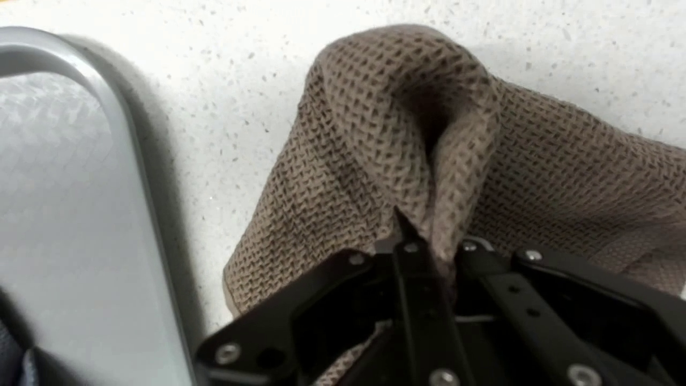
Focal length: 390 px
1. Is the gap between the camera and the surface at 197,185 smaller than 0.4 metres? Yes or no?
Yes.
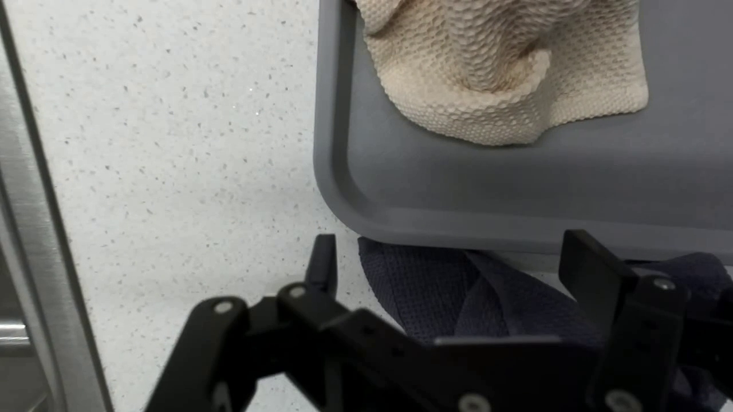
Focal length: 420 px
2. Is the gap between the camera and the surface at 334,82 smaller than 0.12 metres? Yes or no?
No.
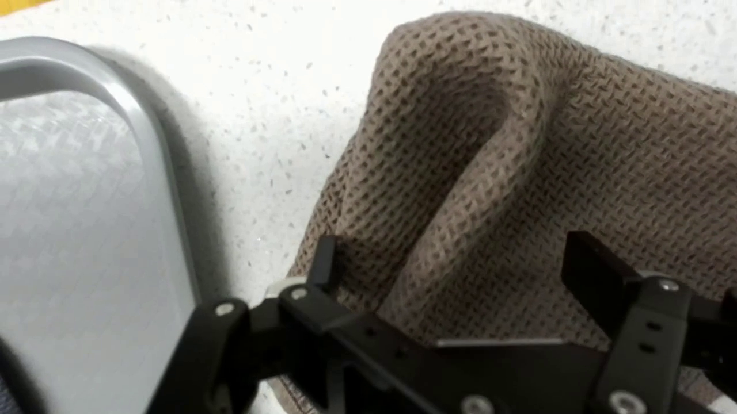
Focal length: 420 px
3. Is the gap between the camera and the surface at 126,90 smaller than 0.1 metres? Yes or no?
No.
